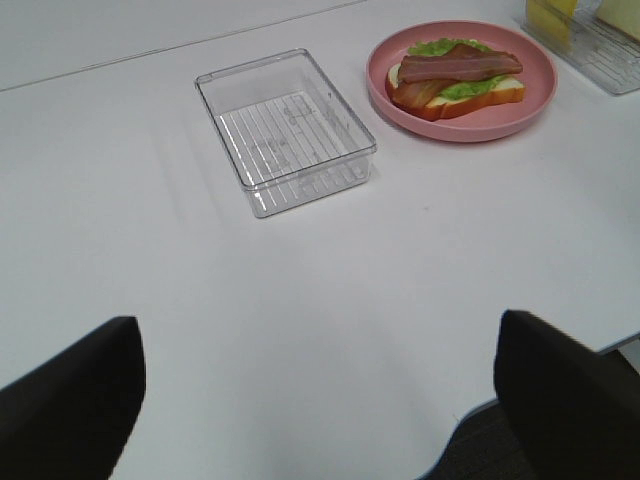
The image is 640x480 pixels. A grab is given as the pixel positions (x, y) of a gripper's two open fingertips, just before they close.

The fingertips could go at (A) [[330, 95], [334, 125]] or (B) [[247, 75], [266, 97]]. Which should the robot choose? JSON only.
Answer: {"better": "B", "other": "too_narrow"}

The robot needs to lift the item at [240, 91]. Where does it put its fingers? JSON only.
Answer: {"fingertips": [[310, 116], [354, 103]]}

